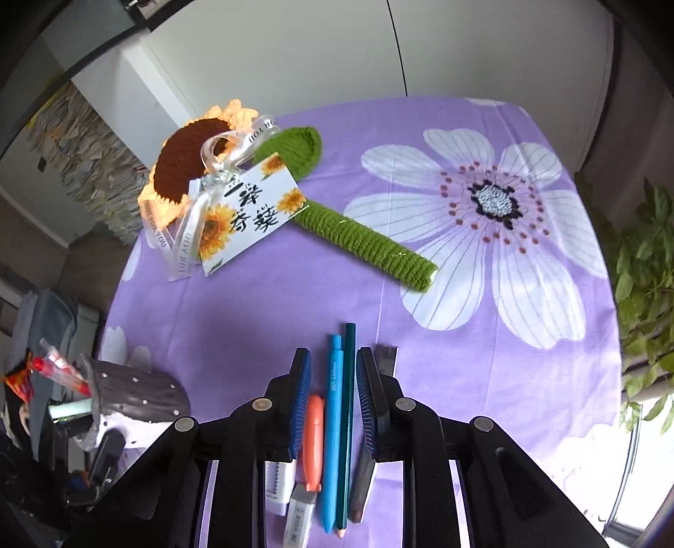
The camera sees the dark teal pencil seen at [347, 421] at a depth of 14 cm.
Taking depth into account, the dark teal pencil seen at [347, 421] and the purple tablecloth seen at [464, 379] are 8 cm apart.
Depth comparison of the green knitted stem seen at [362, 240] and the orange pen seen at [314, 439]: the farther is the green knitted stem.
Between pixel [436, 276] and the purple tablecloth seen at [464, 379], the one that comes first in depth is the purple tablecloth seen at [464, 379].
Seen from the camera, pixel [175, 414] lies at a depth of 16 cm.
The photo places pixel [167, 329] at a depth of 22 cm.
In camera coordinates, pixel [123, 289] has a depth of 28 cm.
